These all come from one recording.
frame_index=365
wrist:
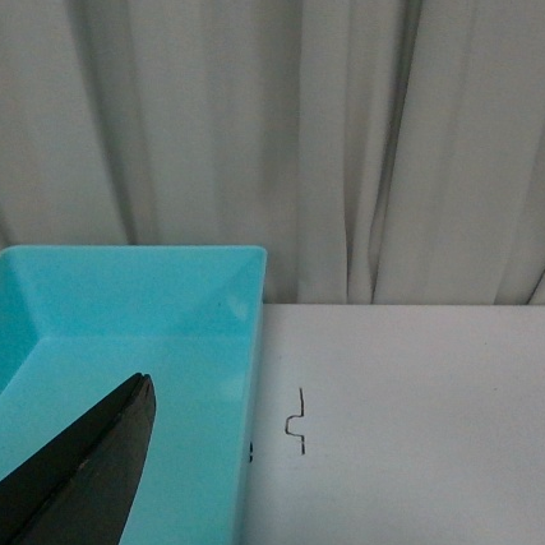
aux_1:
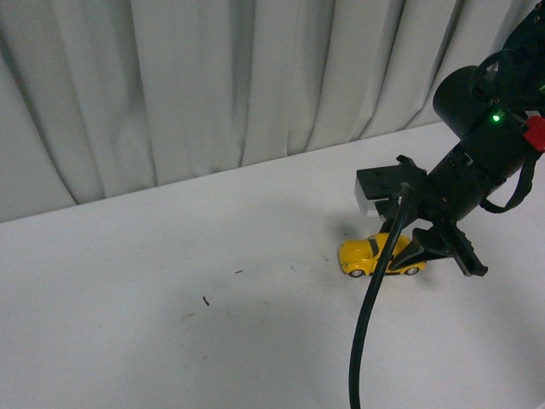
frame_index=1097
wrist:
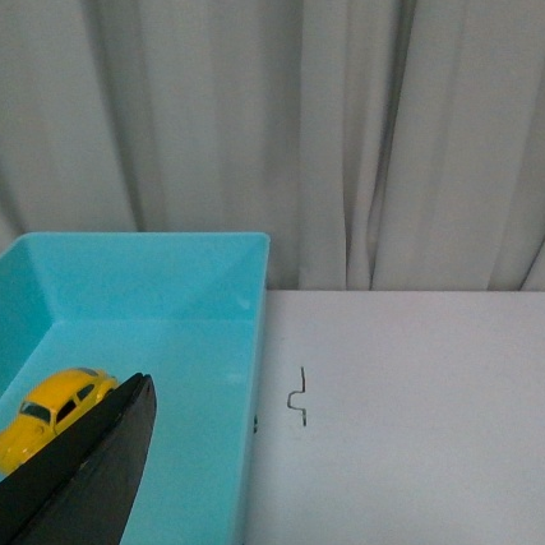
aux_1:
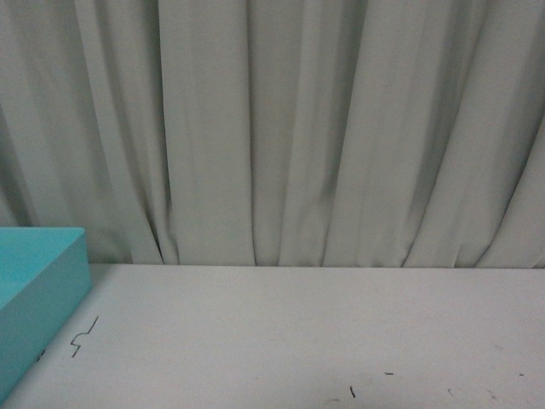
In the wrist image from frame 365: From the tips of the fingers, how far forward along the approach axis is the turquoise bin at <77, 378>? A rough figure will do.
Approx. 27 cm.
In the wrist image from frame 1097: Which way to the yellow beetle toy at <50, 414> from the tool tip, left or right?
My answer: left.
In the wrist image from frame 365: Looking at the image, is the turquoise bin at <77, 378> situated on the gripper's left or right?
I'm going with left.
